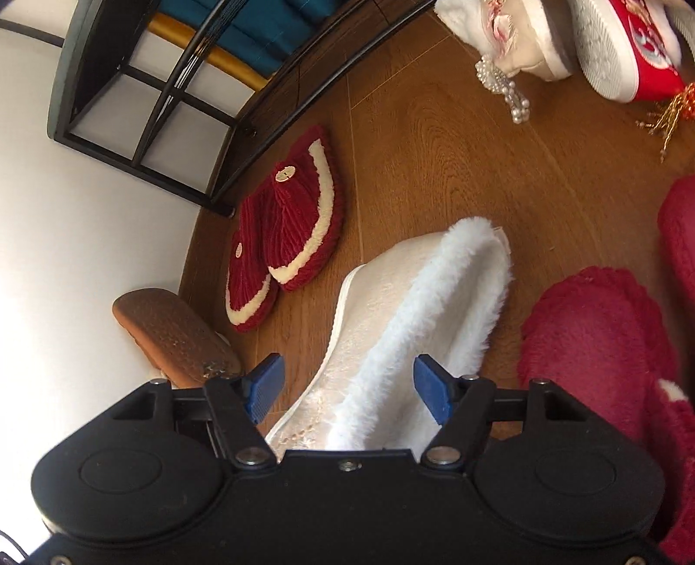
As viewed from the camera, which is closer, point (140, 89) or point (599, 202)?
point (599, 202)

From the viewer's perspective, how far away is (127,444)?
0.05m

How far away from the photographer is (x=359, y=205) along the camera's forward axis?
34.5 cm

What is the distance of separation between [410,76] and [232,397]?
43.1 cm

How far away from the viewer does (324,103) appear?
21.15 inches

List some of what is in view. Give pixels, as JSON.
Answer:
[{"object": "fur-trimmed shoe", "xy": [417, 322]}]

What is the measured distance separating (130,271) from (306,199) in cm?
38.9

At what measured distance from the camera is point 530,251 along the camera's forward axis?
189 millimetres

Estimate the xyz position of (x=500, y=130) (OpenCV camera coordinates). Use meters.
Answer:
(0.130, -0.131, 0.233)

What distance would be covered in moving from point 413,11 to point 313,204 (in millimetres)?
312

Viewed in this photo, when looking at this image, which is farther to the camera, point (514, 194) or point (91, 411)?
point (91, 411)

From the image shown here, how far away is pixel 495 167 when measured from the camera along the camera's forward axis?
0.23m

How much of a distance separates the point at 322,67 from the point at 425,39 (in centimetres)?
34.9

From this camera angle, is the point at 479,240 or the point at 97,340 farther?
the point at 97,340

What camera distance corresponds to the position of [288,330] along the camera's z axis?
36.6cm

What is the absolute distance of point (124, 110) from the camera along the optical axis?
555mm

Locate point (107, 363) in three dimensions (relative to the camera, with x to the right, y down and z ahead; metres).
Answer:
(-0.394, 0.131, 0.407)

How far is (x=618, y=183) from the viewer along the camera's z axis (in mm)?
148
